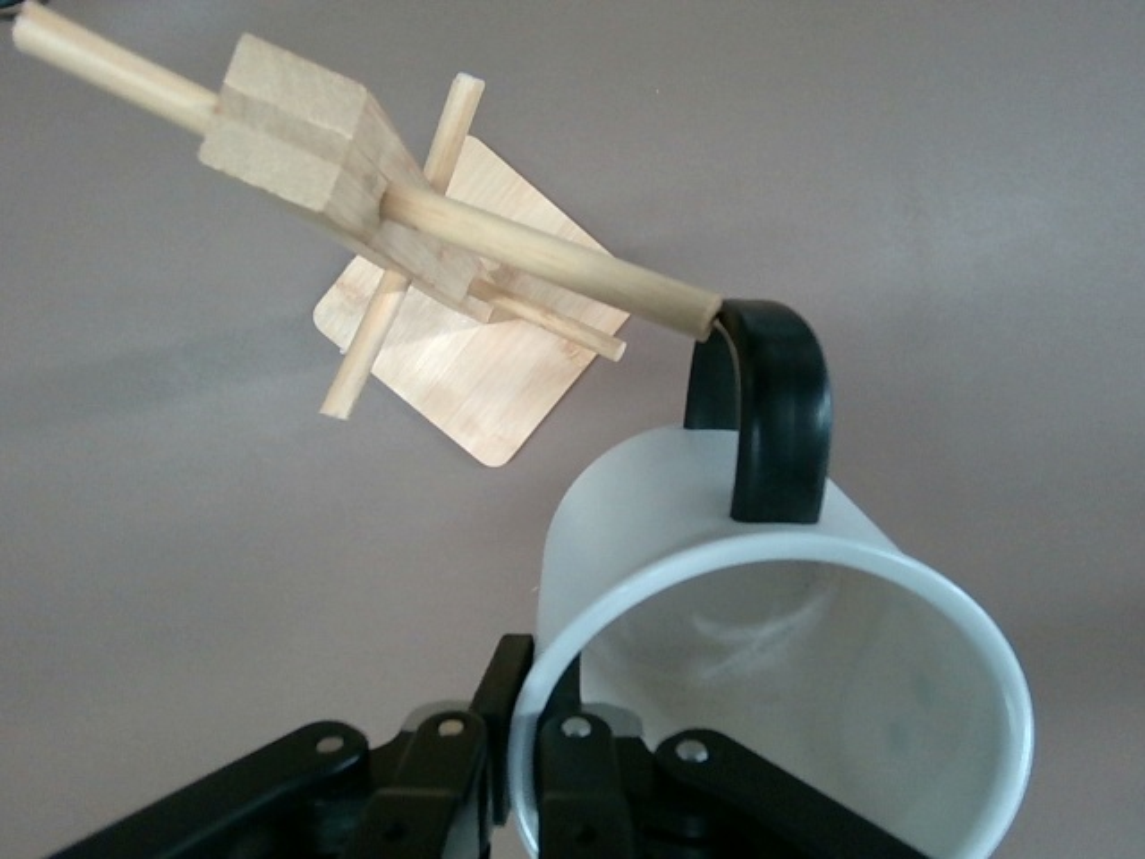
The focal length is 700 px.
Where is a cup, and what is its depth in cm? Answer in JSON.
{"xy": [800, 639], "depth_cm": 19.5}
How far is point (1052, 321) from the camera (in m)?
0.49
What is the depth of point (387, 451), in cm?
47.2
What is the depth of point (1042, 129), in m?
0.47
